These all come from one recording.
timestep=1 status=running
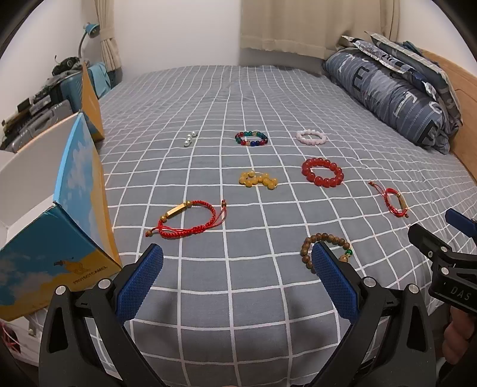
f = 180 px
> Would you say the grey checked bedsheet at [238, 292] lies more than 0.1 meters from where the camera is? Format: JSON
{"answer": true}
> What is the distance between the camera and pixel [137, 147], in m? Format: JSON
{"answer_m": 0.337}
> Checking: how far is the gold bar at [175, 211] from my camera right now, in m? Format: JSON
{"answer_m": 0.217}
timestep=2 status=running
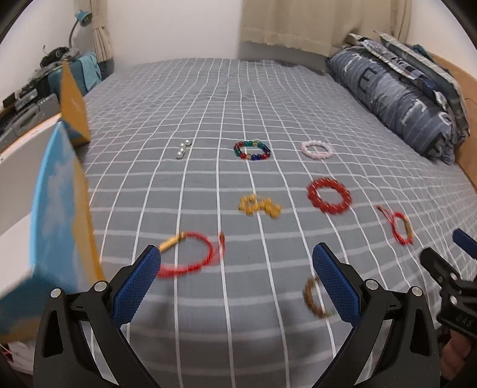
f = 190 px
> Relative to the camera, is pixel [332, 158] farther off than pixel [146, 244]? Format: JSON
{"answer": true}
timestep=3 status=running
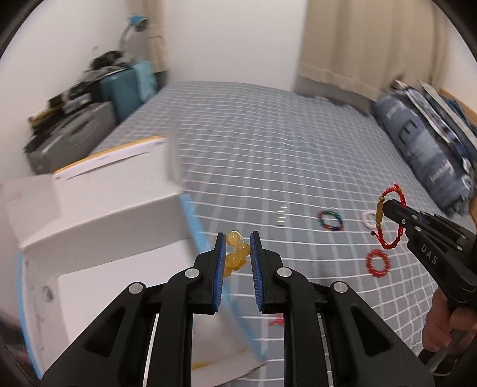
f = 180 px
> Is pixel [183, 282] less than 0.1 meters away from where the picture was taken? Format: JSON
{"answer": true}
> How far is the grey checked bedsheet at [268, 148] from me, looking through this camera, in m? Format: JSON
{"answer_m": 0.601}
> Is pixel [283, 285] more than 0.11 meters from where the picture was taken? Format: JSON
{"answer": false}
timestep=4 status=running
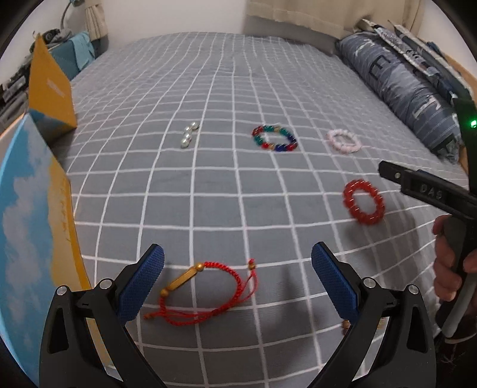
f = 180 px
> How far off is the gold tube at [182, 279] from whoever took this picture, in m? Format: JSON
{"answer_m": 0.137}
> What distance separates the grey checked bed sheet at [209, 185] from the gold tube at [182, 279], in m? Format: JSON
{"answer_m": 0.101}
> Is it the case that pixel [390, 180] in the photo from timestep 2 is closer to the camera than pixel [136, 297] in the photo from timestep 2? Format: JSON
{"answer": false}
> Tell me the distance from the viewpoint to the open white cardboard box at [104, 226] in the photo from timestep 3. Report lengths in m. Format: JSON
{"answer_m": 0.211}
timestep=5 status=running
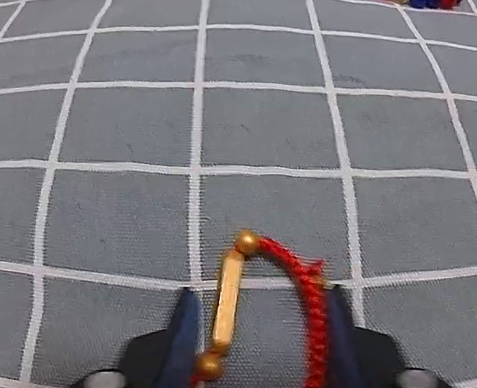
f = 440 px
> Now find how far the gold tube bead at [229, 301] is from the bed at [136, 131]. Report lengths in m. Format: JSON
{"answer_m": 0.068}
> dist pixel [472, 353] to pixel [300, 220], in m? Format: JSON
{"answer_m": 0.068}
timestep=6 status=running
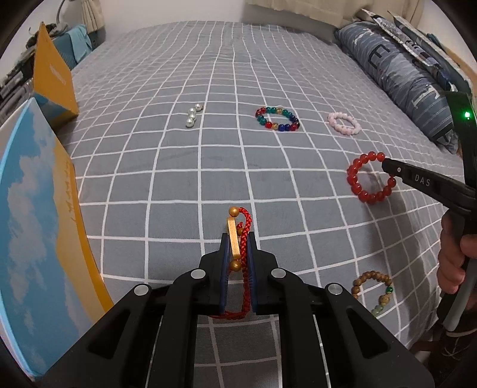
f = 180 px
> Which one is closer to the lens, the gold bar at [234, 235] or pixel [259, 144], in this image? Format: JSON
{"answer": "gold bar at [234, 235]"}
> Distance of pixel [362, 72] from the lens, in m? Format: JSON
{"answer_m": 0.620}
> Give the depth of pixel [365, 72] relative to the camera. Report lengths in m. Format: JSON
{"answer_m": 0.624}
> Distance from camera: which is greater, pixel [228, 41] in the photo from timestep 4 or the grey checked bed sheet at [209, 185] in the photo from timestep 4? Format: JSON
{"answer": "pixel [228, 41] in the photo from timestep 4"}
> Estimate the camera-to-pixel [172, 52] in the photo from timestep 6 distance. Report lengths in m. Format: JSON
{"answer_m": 0.457}
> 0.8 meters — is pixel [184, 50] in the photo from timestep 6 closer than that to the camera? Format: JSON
{"answer": true}
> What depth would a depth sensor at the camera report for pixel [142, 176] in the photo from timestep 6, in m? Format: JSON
{"answer_m": 0.178}
